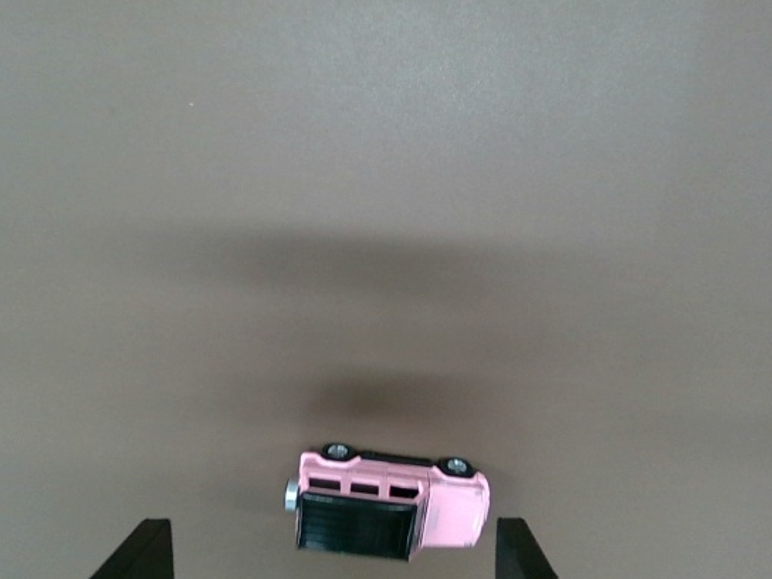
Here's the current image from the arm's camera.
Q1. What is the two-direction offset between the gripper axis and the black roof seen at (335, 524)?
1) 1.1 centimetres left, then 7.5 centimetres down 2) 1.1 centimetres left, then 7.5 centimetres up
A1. 1

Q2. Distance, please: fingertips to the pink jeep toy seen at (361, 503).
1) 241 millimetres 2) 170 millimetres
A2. 2

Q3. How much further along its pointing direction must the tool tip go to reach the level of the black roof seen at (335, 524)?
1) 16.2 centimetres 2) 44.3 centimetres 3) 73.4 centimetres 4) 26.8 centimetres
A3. 1

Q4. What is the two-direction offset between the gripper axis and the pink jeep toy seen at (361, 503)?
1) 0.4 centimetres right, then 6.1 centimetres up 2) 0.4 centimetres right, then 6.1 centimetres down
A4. 2

